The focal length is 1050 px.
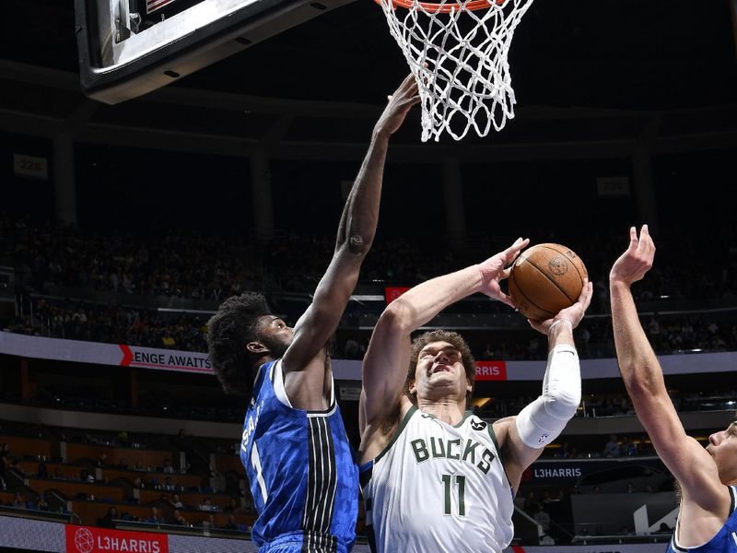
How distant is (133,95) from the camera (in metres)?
3.80

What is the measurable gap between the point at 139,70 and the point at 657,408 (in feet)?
7.00

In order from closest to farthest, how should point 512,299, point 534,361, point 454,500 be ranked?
point 454,500
point 512,299
point 534,361

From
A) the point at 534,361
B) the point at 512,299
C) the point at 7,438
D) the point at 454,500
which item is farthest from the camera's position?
the point at 534,361

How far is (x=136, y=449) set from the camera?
61.9ft

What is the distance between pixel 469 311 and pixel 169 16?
18.6m

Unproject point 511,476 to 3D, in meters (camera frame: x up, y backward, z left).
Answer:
(-0.68, -3.56, -0.49)

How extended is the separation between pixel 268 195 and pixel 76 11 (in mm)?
20953

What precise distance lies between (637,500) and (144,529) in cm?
916

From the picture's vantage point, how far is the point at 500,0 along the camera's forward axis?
17.4 ft

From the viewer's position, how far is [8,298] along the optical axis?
17.8 meters

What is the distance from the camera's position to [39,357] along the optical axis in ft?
56.4

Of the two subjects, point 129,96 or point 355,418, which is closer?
point 129,96

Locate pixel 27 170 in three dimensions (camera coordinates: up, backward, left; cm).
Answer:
(228, -2242, 731)

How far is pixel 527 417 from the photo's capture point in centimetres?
351

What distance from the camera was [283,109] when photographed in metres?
23.4

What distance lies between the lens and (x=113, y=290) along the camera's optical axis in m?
20.0

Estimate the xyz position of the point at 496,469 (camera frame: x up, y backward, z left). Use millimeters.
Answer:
(-644, -3492, -426)

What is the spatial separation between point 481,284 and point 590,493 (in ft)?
54.2

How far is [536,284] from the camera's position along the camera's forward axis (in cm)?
385

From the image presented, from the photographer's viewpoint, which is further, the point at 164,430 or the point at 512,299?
the point at 164,430

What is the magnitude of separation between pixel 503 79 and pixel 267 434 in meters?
2.16

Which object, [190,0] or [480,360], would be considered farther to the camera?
[480,360]
